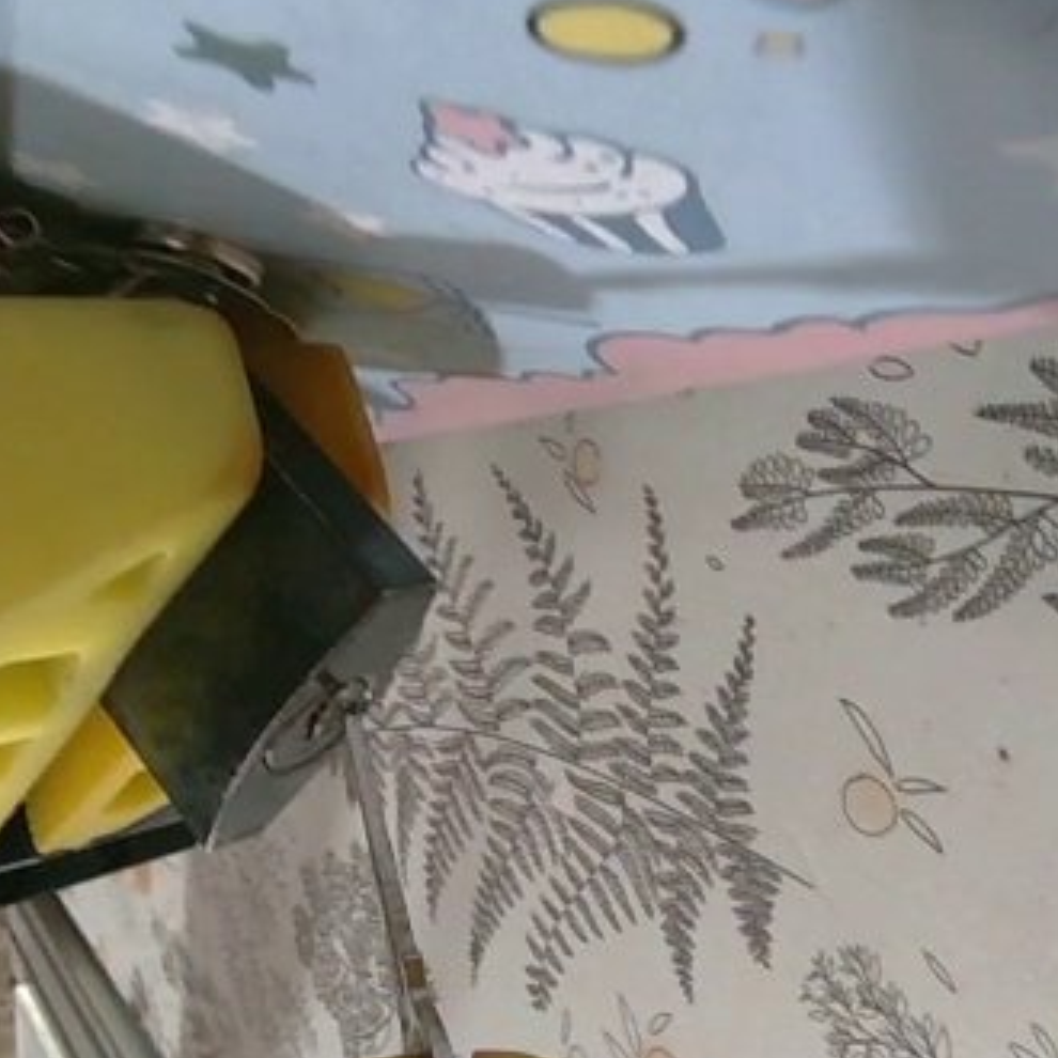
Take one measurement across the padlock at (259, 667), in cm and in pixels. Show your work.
Physical size ≈ 3.3 cm
Edge pixels: (182, 823), (352, 481)
Apparent size = sqrt((352 - 182)^2 + (823 - 481)^2) = 382 px
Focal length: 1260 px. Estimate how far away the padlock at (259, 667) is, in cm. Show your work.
Distance = focal length * physical size / apparent size = 1260 * 3.3 / 382 = 10.9 cm
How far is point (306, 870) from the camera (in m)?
0.32
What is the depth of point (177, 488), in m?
0.09
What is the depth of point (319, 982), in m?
0.32
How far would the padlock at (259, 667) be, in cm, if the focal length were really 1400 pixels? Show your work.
Distance = focal length * physical size / apparent size = 1400 * 3.3 / 382 = 12.1 cm
